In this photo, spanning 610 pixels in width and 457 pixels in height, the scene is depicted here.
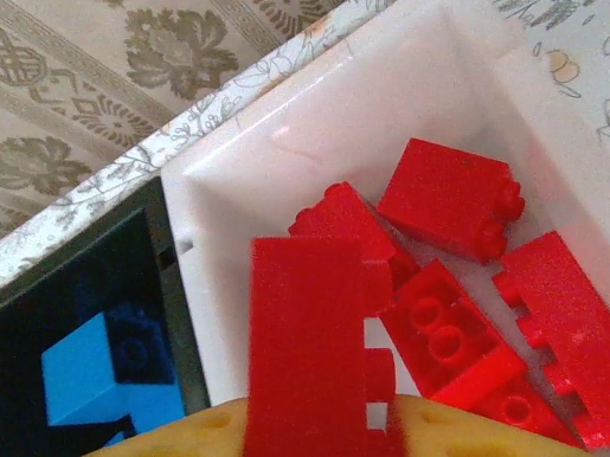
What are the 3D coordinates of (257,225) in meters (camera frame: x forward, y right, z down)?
(0.188, -0.019, -0.001)

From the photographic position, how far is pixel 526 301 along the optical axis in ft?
0.46

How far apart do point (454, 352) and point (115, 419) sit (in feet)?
0.49

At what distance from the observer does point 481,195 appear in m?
0.15

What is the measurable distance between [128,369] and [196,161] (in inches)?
3.42

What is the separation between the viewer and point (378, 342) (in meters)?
0.19

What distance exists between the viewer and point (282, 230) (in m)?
0.20

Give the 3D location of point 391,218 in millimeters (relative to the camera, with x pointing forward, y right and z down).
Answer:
(170, 32, -4)

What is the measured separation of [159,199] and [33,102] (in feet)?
0.58

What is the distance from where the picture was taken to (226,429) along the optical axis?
7.5 cm

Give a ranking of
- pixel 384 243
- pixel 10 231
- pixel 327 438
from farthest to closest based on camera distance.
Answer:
pixel 10 231 > pixel 384 243 > pixel 327 438

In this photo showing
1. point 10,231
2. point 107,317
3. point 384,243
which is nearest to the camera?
point 384,243

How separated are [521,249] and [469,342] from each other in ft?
0.11

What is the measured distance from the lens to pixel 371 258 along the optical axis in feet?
0.55

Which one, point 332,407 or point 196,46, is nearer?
point 332,407

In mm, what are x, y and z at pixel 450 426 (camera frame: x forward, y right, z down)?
(73, 24, 32)

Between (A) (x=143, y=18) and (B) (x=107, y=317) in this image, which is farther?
(A) (x=143, y=18)

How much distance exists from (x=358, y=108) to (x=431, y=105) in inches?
1.20

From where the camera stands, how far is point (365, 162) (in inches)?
7.43

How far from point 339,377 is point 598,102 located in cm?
17.0

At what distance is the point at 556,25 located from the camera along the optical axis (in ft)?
0.64

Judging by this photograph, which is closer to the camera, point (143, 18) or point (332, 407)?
point (332, 407)

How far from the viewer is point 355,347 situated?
7.0 centimetres
